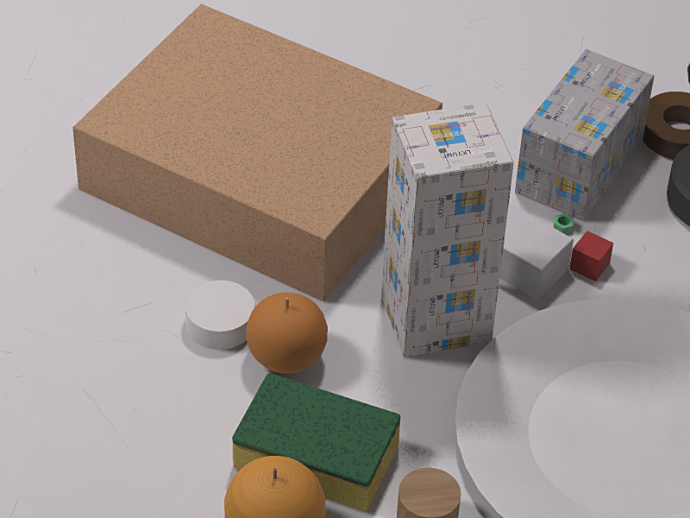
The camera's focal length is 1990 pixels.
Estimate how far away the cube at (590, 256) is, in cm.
162.0
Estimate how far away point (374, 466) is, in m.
1.466
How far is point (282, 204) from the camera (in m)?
1.600
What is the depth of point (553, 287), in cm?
164.6
